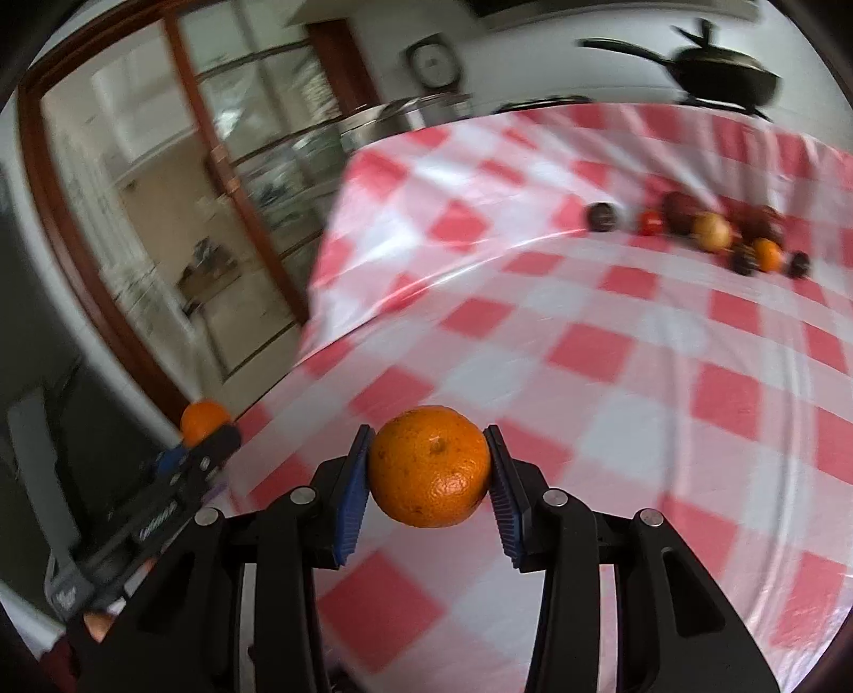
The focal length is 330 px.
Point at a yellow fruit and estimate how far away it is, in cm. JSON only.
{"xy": [431, 460], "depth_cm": 9.2}
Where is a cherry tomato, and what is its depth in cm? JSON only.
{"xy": [650, 225], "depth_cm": 31.4}
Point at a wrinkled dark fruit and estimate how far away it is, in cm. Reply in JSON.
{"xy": [602, 217], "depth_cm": 35.3}
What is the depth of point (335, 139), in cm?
132.9
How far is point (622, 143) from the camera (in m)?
0.330
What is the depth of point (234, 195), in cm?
108.1
